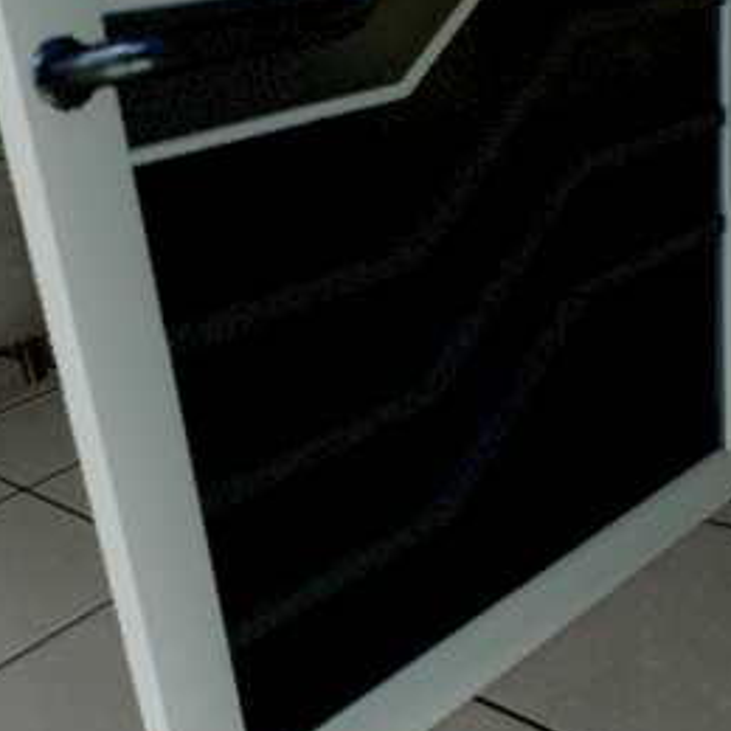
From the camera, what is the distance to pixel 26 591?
1.36m

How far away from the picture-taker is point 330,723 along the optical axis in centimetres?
92

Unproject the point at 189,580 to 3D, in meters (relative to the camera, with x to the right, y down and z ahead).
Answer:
(-0.15, 0.18, 0.75)

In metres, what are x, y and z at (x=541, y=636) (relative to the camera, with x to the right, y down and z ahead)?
(0.19, 0.32, 1.14)

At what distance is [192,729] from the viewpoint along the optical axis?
30.5 inches

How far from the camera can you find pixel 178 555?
73 cm

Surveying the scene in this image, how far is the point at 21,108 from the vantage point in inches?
23.0

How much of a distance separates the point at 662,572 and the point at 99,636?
2.50 feet

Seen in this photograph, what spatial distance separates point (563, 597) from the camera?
45.9 inches

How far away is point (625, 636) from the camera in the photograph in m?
1.17

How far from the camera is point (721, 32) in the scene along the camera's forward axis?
4.04ft

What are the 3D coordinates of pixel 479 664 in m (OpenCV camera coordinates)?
(0.11, 0.34, 1.07)

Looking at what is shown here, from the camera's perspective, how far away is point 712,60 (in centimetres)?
125
